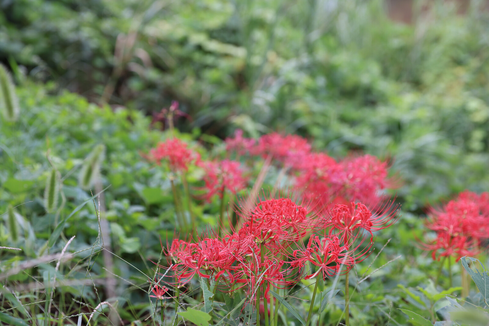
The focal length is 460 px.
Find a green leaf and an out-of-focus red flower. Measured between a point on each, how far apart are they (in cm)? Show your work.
Green leaf: pixel (62, 223), depth ≈ 64.3 cm
Out-of-focus red flower: pixel (341, 179), depth ≈ 82.7 cm
Difference across the image ≈ 42.8 cm
Depth difference = 82.7 − 64.3 = 18.4 cm
Straight-line distance = √(difference across the image² + depth difference²) = √(42.8² + 18.4²) = 46.6 cm
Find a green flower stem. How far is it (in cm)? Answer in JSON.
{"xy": [189, 202], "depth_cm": 87.5}
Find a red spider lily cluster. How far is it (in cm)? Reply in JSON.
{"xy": [286, 220], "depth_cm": 59.6}
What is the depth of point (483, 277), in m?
0.603
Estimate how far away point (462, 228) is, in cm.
75.7
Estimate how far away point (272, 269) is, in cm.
60.5
